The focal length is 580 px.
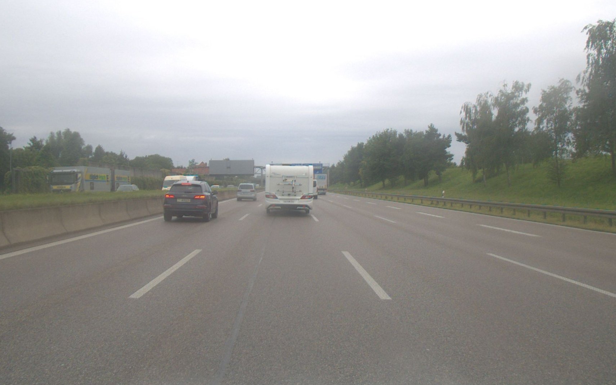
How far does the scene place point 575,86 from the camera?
171 feet

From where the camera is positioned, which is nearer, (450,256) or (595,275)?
(595,275)

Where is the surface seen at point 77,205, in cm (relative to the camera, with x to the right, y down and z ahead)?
(-736, 39, 1847)

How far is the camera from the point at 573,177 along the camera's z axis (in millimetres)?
55439

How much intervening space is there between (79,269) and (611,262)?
11009 mm

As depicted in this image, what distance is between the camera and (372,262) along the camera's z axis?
12235mm

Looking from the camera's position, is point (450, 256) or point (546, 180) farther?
point (546, 180)

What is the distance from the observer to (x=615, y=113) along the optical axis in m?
44.1

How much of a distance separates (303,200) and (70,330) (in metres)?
22.5

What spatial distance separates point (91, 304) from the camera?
24.3 feet

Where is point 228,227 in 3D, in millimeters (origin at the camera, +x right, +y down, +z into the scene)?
(-2935, 1226, 21333)

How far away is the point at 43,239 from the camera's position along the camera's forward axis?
598 inches

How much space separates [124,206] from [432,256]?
14335 millimetres

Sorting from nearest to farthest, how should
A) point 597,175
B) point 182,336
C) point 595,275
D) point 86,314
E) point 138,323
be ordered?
1. point 182,336
2. point 138,323
3. point 86,314
4. point 595,275
5. point 597,175

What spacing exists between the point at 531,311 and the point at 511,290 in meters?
1.52

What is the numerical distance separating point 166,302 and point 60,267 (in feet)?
12.9

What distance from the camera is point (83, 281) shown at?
358 inches

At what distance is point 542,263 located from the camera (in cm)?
1254

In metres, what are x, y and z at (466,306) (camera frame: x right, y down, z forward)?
(2.07, 1.42, 7.66)

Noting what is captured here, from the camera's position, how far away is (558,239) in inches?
727

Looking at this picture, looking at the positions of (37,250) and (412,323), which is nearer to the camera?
(412,323)

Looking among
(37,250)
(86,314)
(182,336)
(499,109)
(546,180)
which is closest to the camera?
(182,336)

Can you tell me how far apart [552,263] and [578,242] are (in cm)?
590
